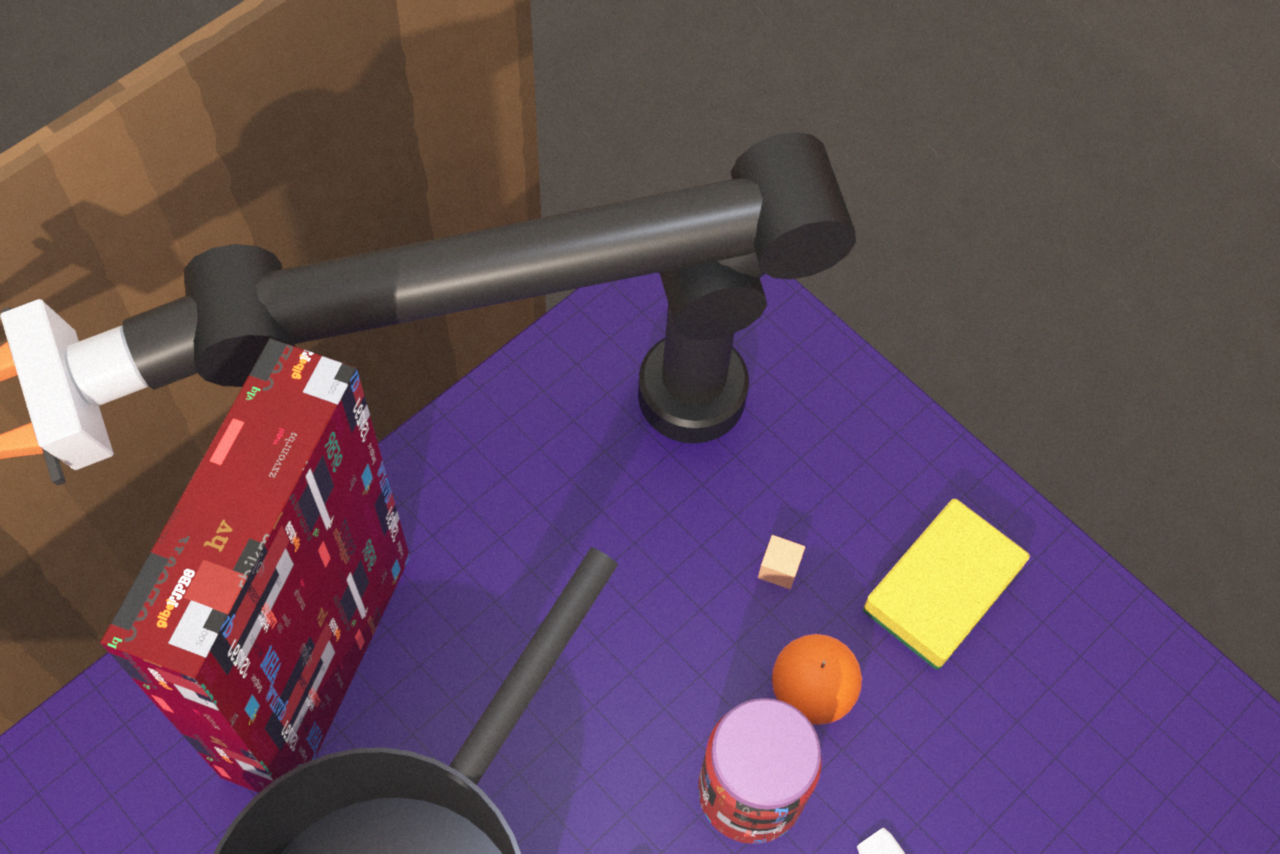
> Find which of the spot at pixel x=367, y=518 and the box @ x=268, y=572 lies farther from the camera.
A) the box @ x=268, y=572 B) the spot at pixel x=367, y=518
B) the spot at pixel x=367, y=518
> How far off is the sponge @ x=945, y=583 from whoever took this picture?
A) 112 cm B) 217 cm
A) 112 cm
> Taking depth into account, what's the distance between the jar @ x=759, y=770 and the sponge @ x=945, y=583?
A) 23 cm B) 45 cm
A) 23 cm
